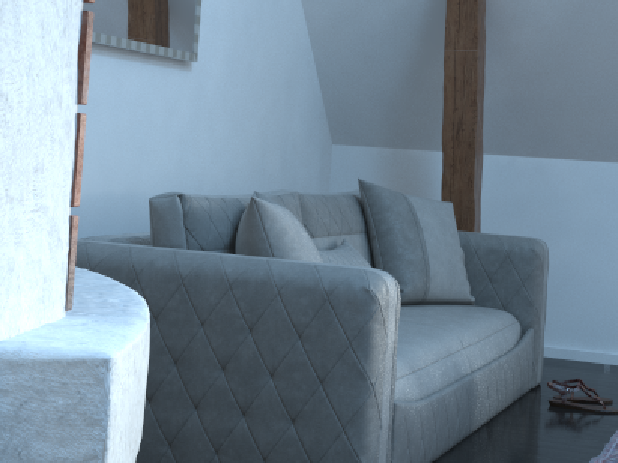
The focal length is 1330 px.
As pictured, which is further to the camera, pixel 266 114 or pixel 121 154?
pixel 266 114

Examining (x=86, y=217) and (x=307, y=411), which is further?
(x=86, y=217)

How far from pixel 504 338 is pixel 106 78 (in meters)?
1.79

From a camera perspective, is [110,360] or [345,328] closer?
[110,360]

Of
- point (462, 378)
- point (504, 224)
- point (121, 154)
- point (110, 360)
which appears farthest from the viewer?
point (504, 224)

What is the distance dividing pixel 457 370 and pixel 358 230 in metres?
0.96

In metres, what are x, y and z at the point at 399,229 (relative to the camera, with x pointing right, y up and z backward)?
(0.35, 0.01, -5.22)

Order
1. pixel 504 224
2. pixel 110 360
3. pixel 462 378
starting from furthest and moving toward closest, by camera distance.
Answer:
pixel 504 224 > pixel 462 378 > pixel 110 360

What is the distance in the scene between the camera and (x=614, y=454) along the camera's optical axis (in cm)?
436

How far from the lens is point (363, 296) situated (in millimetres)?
3419

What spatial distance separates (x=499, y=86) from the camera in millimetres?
6223

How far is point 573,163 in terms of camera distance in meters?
6.39

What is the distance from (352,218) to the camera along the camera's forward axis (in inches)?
204

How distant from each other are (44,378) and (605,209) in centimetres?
505

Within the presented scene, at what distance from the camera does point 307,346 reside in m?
3.46

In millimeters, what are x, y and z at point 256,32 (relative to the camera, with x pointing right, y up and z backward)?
(-230, 870, -5778)

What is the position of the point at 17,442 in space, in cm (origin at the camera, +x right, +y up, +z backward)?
(-34, -25, -161)

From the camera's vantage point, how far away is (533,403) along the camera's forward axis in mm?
5198

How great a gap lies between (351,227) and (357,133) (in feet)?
5.40

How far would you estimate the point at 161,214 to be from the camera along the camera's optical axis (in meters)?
3.91

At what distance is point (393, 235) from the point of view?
17.1 feet

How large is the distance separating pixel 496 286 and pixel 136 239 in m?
1.92

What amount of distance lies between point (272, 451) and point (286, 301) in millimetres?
385
